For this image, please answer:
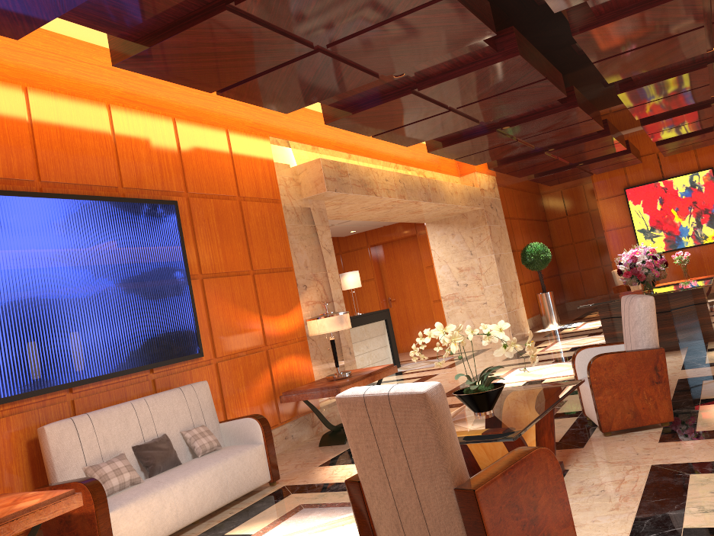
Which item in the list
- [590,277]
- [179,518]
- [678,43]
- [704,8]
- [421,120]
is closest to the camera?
[179,518]

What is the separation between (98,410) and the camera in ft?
16.0

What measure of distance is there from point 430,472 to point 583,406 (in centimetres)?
348

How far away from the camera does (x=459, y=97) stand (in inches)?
284

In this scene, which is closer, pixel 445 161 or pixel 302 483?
pixel 302 483

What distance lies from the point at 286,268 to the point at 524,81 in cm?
330

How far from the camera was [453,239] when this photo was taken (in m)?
13.9

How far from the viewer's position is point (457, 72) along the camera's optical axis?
6468 millimetres

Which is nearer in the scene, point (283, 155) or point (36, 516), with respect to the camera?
point (36, 516)

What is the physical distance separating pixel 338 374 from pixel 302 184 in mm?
2572

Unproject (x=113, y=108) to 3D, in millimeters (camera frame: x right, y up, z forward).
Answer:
(-2127, 1393, 5829)

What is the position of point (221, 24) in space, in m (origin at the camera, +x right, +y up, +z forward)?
(-0.89, 1.60, 4.36)

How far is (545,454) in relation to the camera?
2812 millimetres

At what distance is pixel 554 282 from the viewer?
1890cm

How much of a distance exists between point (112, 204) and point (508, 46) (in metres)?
3.83

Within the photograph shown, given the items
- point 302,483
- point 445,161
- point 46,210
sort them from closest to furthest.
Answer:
1. point 46,210
2. point 302,483
3. point 445,161

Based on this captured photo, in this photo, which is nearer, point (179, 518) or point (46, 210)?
point (179, 518)

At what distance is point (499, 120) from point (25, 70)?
5972mm

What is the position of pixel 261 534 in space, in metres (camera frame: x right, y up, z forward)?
(-0.61, -1.70, 4.39)

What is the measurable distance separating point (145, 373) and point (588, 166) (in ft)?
38.0

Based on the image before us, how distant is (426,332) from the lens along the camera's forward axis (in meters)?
4.34

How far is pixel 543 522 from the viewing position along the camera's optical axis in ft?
8.93

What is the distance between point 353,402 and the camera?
9.37 feet
